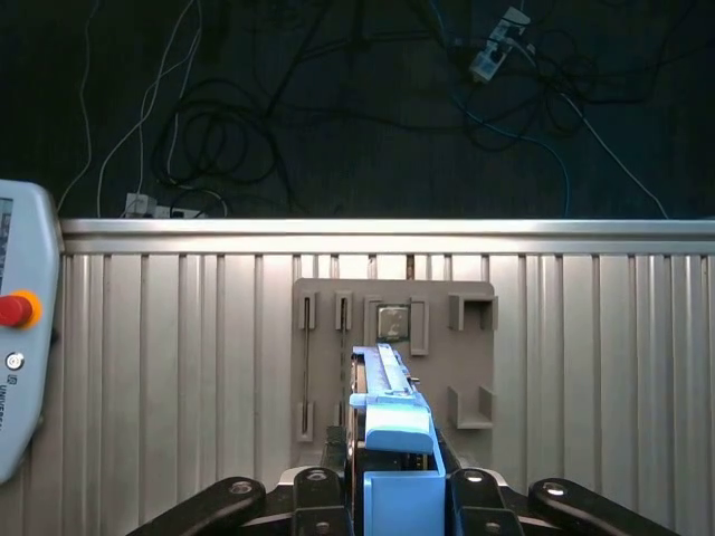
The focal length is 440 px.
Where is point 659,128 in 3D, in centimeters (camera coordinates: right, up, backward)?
(90.1, 43.3, -130.2)

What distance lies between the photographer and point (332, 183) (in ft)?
4.201

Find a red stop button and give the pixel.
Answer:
(15, 309)

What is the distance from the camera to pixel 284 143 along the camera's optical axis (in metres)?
1.282

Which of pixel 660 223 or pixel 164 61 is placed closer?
pixel 660 223

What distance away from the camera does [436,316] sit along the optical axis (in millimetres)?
454

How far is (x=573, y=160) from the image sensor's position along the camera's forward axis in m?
1.297

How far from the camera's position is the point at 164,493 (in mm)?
454

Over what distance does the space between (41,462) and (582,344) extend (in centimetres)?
57.9

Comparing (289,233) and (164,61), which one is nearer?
(289,233)

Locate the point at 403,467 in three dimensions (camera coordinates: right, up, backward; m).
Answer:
(0.013, -0.056, -0.127)

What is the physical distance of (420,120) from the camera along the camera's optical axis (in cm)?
128.9

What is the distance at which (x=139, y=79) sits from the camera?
50.53 inches

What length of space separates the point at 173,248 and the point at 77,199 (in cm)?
104.3

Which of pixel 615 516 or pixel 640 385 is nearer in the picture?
pixel 615 516

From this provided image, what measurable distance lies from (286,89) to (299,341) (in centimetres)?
103.8

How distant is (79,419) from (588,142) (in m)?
1.397

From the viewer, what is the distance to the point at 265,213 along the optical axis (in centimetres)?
128.0
